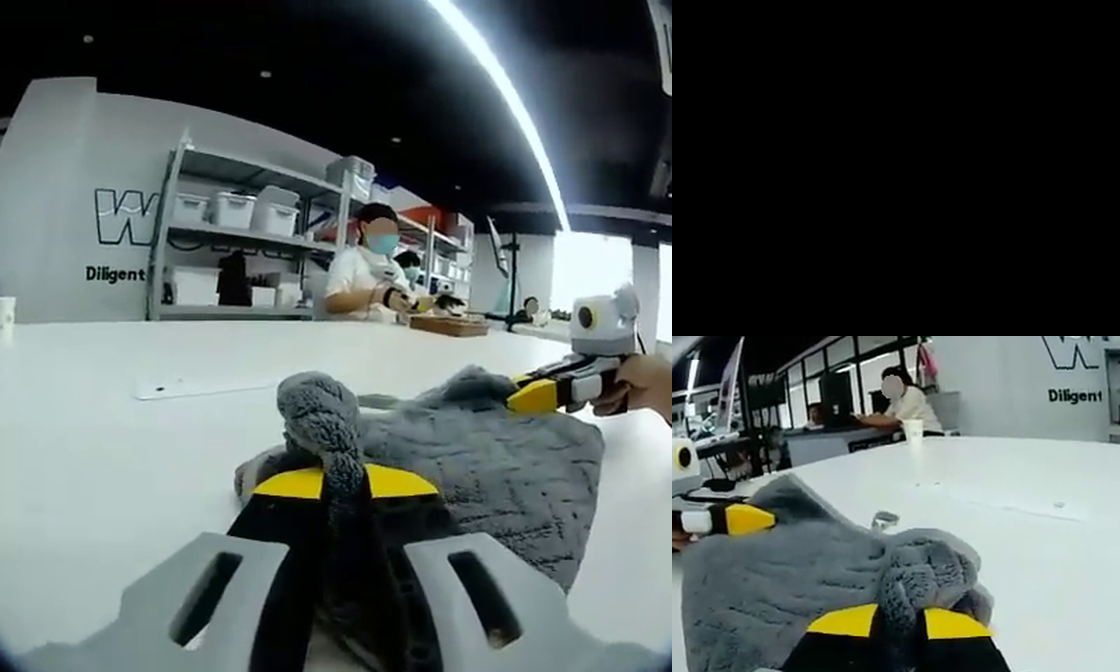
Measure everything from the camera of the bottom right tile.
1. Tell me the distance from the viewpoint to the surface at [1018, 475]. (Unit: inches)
about 18.2 inches
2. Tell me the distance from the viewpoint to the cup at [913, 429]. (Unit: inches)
about 36.9 inches
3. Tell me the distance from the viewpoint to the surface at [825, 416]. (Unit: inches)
about 110.7 inches
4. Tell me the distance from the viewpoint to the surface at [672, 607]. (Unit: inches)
about 7.1 inches
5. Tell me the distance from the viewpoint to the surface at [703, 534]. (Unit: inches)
about 9.2 inches
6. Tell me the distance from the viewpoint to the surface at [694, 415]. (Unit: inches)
about 175.6 inches
